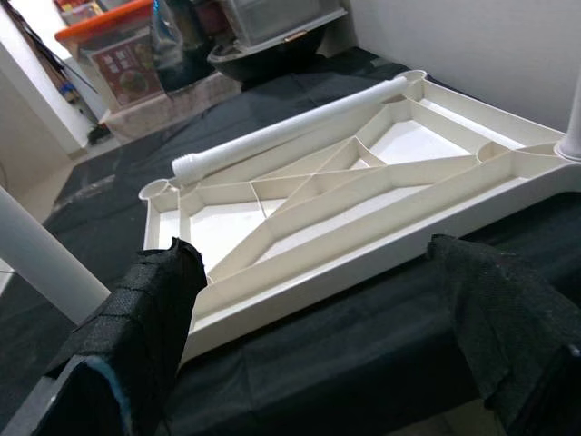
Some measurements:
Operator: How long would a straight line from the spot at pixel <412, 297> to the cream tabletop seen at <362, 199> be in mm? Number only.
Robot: 142
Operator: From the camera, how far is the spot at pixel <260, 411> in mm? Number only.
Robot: 299
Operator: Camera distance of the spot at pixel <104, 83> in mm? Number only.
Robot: 1210
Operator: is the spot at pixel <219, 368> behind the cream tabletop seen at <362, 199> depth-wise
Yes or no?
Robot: no
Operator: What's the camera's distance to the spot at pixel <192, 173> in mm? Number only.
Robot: 558
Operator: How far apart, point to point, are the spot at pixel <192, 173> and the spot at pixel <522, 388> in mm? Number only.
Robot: 537
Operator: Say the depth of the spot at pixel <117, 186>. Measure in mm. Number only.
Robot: 756
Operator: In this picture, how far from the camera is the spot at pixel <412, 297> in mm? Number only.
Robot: 331
